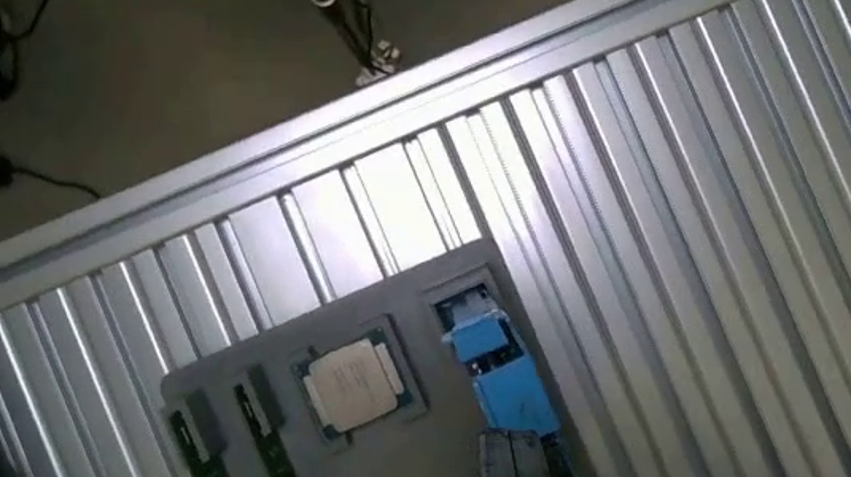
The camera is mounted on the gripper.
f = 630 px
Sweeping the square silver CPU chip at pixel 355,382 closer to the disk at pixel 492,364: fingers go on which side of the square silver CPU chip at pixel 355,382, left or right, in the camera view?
Left
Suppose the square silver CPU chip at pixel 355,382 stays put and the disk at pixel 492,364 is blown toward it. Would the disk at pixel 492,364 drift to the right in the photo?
No
